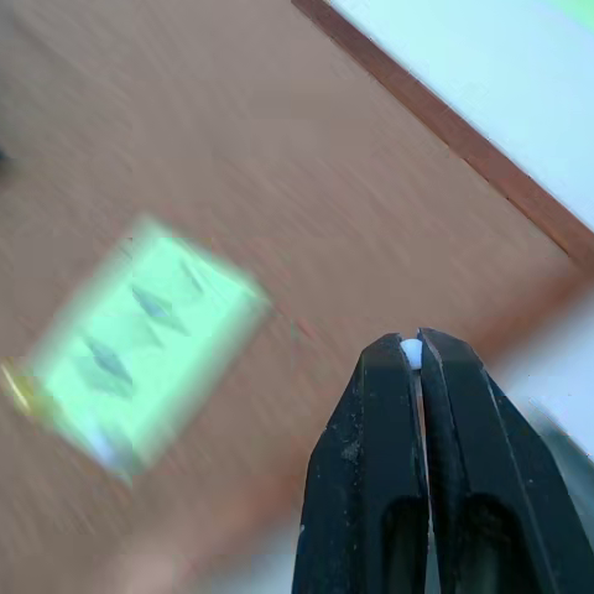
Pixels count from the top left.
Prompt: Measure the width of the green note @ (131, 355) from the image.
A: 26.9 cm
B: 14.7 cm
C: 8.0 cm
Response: C

